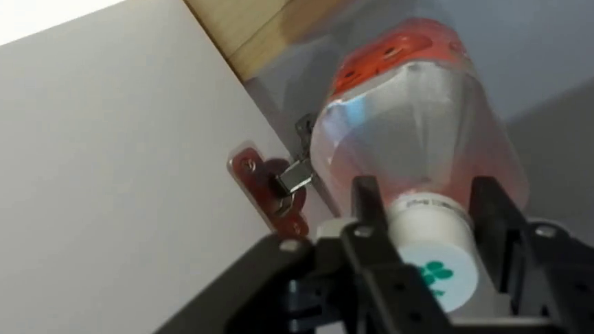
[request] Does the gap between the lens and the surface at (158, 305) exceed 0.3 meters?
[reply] nope
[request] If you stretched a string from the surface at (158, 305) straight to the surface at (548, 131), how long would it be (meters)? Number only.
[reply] 0.420
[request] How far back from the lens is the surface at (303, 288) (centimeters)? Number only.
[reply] 11.6
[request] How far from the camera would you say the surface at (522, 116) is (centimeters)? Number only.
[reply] 49.4
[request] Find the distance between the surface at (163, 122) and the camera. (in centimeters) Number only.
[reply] 25.9
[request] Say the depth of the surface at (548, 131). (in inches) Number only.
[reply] 19.3
